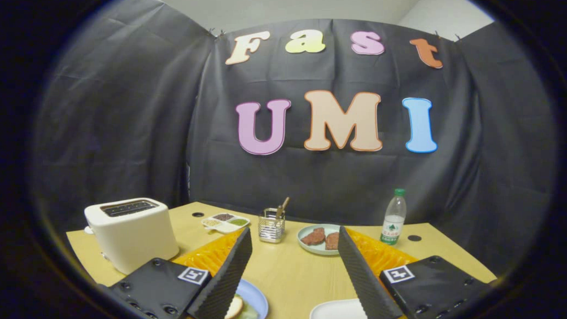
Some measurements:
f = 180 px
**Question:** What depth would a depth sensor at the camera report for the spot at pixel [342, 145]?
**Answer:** Roughly 789 mm.

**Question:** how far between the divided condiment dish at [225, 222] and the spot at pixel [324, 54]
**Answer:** I'd say 1070 mm.

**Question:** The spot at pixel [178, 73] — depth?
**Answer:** The camera is 834 mm from the spot at pixel [178, 73].

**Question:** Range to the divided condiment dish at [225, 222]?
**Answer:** The camera is 647 mm from the divided condiment dish at [225, 222].

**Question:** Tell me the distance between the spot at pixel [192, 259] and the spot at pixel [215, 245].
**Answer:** That's roughly 24 mm.

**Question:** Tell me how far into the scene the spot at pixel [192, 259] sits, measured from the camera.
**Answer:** About 85 mm.

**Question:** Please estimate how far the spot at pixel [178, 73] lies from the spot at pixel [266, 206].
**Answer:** They're about 1047 mm apart.

